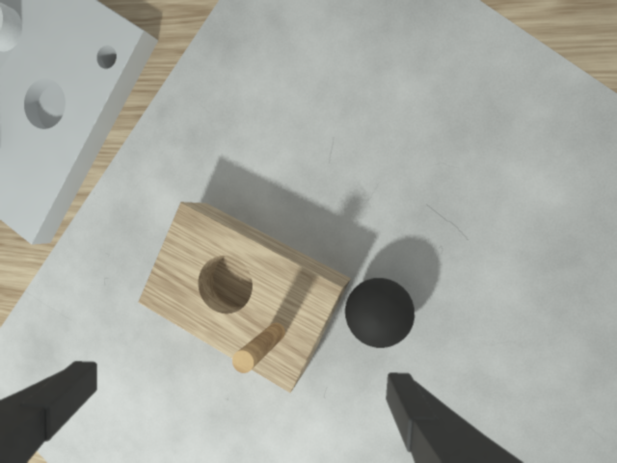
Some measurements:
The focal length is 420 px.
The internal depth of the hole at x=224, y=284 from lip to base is 2.1cm.
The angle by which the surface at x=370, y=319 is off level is 10 degrees.
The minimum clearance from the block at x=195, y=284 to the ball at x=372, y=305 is 0.4cm.
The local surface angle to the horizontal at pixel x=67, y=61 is 0 degrees.
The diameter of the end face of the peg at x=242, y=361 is 1.1cm.
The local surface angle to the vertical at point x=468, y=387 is 90 degrees.
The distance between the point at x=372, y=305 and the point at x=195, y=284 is 10.7cm.
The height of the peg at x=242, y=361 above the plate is 5.1cm.
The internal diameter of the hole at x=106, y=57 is 1.5cm.
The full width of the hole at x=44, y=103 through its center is 3.5cm.
